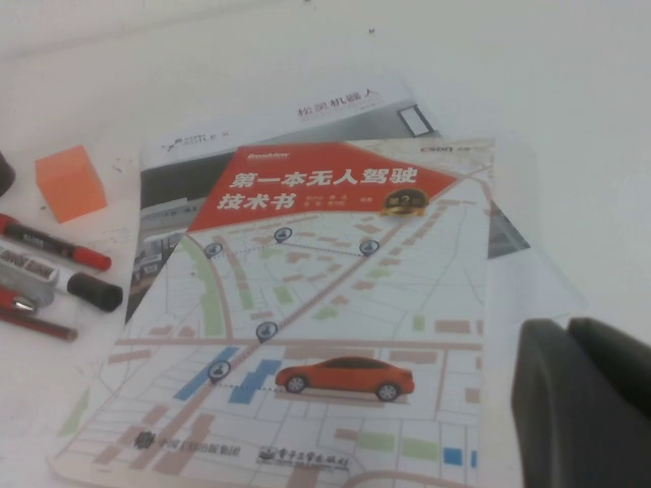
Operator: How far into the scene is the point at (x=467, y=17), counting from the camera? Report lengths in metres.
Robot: 0.576 metres.
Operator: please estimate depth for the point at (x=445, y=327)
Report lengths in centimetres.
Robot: About 27.7 centimetres from the camera.
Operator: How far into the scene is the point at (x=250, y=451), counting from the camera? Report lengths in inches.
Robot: I'd estimate 9.8 inches.
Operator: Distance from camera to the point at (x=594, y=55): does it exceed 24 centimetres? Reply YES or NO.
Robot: YES
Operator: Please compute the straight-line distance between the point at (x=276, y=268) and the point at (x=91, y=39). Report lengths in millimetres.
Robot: Looks like 559 millimetres.
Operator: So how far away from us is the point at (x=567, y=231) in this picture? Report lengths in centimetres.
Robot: The camera is 33.2 centimetres from the point at (x=567, y=231).
